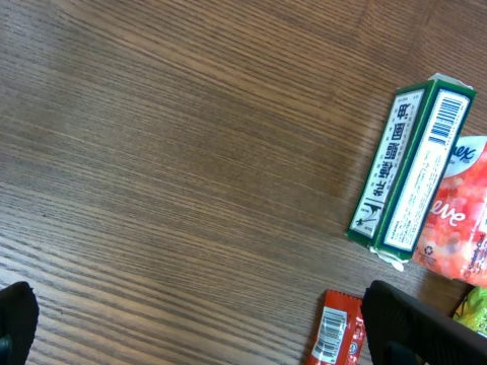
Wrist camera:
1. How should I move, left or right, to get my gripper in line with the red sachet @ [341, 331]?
I'm going with right.
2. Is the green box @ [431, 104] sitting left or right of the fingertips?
Right, I think.
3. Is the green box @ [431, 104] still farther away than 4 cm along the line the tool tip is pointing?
yes
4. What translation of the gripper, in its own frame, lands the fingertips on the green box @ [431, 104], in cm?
The gripper should go 12 cm to the right, 4 cm up and 10 cm forward.
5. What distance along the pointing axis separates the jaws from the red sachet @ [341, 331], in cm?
Around 7 cm to go.
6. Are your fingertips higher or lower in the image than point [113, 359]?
In the image, the fingertips appear higher than point [113, 359].
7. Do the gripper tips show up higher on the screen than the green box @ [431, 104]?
No.
